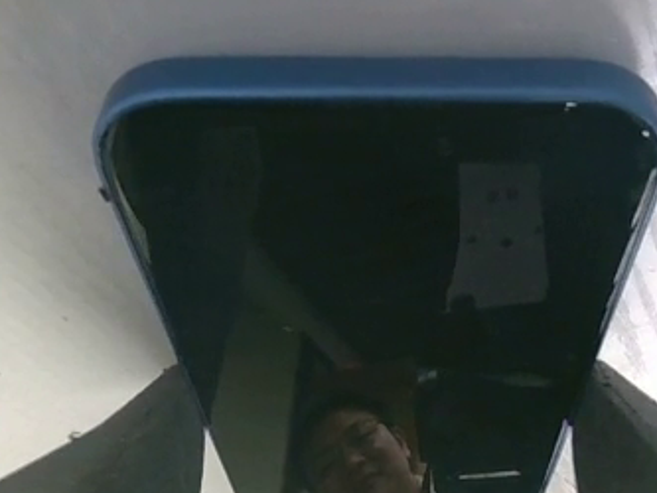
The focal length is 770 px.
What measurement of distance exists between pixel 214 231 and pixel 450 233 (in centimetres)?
3.2

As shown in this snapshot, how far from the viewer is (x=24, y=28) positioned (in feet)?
0.312

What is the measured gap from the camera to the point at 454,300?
116 millimetres

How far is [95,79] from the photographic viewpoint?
0.327 feet

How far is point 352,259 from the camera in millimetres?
110

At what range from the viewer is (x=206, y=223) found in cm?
10.6

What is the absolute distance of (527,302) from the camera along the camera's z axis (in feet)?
0.378

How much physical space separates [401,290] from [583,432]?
0.043 meters

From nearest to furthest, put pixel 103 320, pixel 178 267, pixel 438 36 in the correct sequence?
pixel 438 36, pixel 178 267, pixel 103 320

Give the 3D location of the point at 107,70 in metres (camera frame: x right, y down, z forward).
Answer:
(-0.027, -0.022, 0.099)

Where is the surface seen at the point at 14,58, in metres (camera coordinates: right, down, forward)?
(-0.038, -0.023, 0.098)

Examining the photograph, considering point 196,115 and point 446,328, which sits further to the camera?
point 446,328

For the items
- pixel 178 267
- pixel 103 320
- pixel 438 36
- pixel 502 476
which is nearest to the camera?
pixel 438 36

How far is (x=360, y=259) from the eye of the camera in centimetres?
11.0

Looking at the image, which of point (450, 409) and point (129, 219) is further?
point (450, 409)

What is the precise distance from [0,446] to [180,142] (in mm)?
112

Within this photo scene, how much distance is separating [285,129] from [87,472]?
0.156 ft

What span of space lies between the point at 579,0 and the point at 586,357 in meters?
0.063

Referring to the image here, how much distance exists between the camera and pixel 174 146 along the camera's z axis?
97 mm

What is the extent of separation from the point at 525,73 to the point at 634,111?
1.4 cm

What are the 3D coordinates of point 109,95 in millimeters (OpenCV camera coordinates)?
(-27, -18, 98)

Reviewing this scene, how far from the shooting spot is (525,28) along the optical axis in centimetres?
9.0

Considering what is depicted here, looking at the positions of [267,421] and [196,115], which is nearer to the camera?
[196,115]
